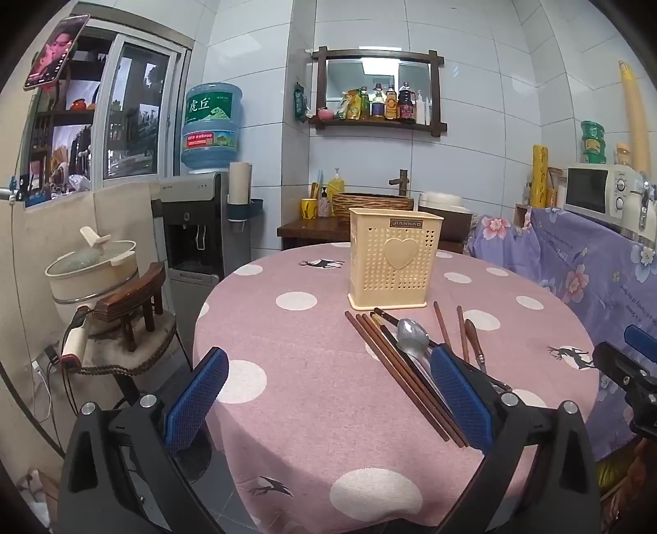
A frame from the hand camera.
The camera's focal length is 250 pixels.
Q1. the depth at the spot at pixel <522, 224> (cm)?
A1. 113.9 cm

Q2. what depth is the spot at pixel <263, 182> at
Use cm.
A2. 106.7 cm

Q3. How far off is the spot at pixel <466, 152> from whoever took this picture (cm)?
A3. 116.1 cm

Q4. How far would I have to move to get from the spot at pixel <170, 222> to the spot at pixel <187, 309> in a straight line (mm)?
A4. 414 mm

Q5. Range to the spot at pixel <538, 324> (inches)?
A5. 13.2 in

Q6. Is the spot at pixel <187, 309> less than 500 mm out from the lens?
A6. no

